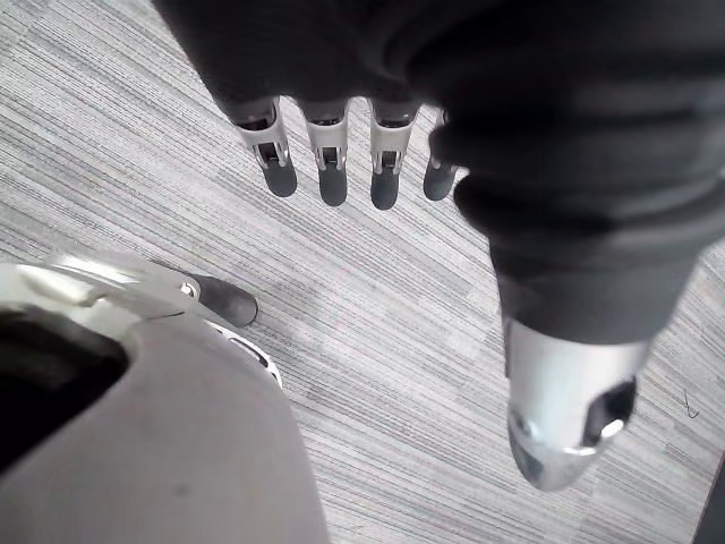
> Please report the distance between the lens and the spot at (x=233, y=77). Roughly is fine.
9 centimeters
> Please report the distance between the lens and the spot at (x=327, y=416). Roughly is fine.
59 centimeters
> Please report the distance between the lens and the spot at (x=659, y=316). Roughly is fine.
7 centimeters
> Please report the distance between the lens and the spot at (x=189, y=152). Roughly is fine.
51 centimeters
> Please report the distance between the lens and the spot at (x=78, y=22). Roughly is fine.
46 centimeters
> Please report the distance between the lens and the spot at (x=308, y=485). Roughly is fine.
17 centimeters
